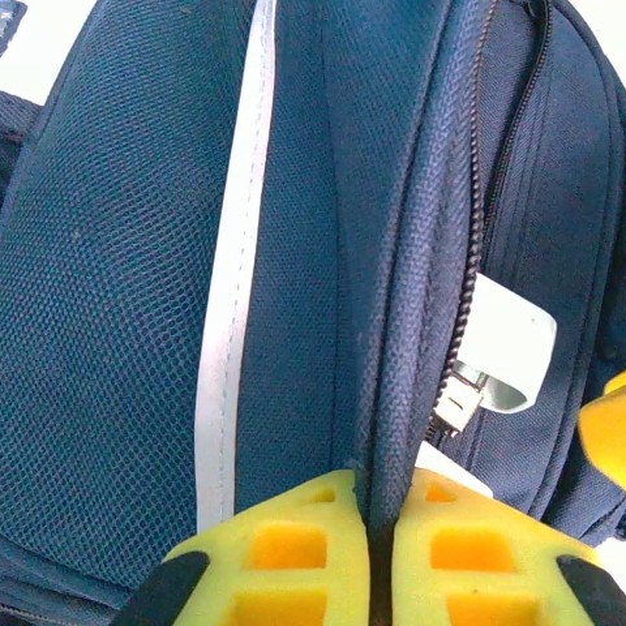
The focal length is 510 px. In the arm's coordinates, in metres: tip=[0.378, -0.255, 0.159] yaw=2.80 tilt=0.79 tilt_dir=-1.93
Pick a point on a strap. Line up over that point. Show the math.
Strap: pixel (227, 307)
Where the gripper would land: (374, 493)
Offset right in the picture ≈ -0.034 m
Offset up in the picture ≈ 0.042 m
Picture right, in the arm's axes = (cos(yaw), sin(yaw)) = (cos(2.80), sin(2.80)) = (-0.942, 0.335)
Picture up, in the arm's axes = (-sin(yaw), cos(yaw)) = (-0.335, -0.942)
Move = offset right × picture right + offset up × picture up = -0.034 × (-0.942, 0.335) + 0.042 × (-0.335, -0.942) = (0.018, -0.051) m
New position = tip + move = (0.378, -0.255) + (0.018, -0.051) = (0.396, -0.306) m
Length of the move = √(0.018² + (-0.051)²) = 0.054 m
Already lined up (within 0.02 m)? 0.054 ≥ 0.02, so no
